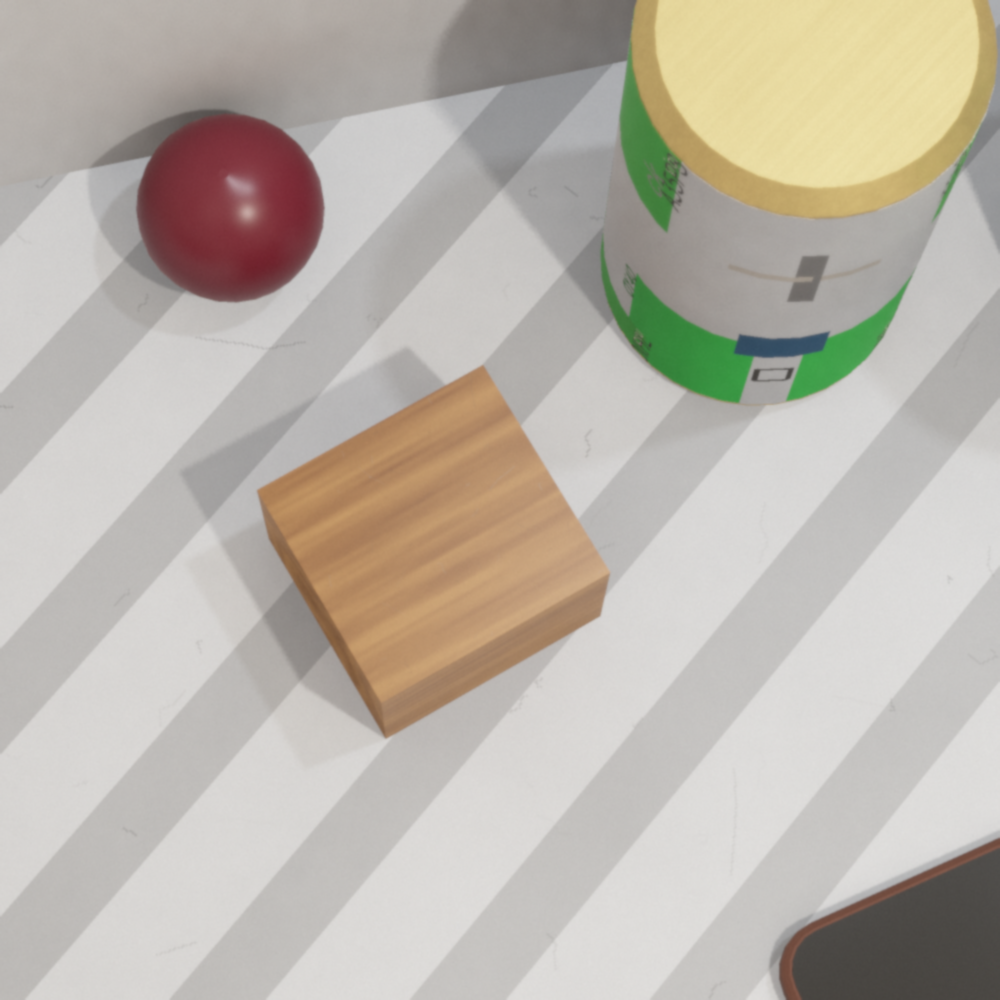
Query: Based on this photo, what's the distance between point (912,938) and the ball at (230,208) in millimeters? No need to be exact.
Result: Around 204 mm.
Query: Tell me which of the ball at (230,208) and the can at (783,180) is more distant from the lens.
Result: The ball is the farther one.
Query: Find the depth of the block at (434,550). Answer in millimeters. No need to be exact.
Result: Roughly 580 mm from the viewpoint.
Query: Find the distance between point (912,938) and the camera. Answer in millimeters. No need to be exact.
Result: Close to 592 mm.
Query: How far from the camera would you say point (745,217) is in millimeters? No need to be exact.
Result: Maybe 523 mm.
